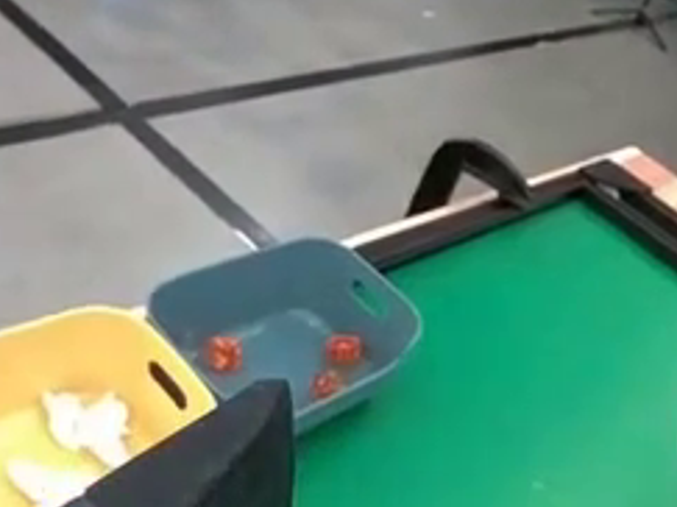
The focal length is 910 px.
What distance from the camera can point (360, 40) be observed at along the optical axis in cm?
274.7

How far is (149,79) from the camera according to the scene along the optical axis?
7.170 ft

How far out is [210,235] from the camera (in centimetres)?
178.7

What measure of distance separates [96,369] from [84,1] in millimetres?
2146

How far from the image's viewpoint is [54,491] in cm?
42.8

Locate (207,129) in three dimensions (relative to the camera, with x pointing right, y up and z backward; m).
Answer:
(-0.285, 0.274, -2.032)

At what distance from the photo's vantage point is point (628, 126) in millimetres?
2816

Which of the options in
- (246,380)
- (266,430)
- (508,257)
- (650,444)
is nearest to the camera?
(266,430)

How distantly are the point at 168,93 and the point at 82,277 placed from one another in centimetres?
69.5

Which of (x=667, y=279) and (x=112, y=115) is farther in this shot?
(x=112, y=115)

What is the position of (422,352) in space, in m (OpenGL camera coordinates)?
(0.059, -0.068, -0.621)

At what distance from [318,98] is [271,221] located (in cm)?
60.2

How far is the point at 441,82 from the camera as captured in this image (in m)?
2.642

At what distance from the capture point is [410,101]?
2.468 metres

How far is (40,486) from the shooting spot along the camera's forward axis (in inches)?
16.90

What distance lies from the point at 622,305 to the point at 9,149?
1409 mm

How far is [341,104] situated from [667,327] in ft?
5.494

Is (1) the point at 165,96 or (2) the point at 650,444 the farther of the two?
(1) the point at 165,96

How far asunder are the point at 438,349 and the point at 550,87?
7.884 feet

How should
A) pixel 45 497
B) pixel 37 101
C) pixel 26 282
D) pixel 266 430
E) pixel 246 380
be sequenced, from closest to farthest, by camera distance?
pixel 266 430 < pixel 45 497 < pixel 246 380 < pixel 26 282 < pixel 37 101

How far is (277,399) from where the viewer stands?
0.099m

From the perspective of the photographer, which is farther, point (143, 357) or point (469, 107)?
point (469, 107)

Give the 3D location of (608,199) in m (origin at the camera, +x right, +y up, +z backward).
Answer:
(0.262, 0.053, -0.857)
